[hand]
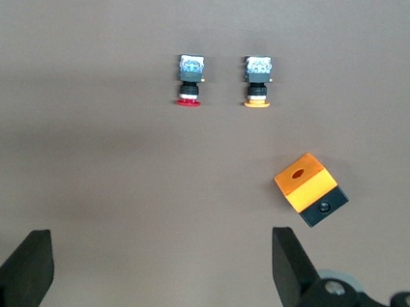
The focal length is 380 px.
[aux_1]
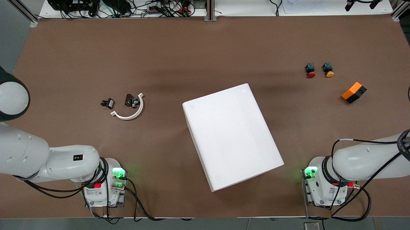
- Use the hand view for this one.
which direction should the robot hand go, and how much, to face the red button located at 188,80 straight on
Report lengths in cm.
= right: 1.7, up: 4.1
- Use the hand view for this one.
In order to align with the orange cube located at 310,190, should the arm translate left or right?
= right
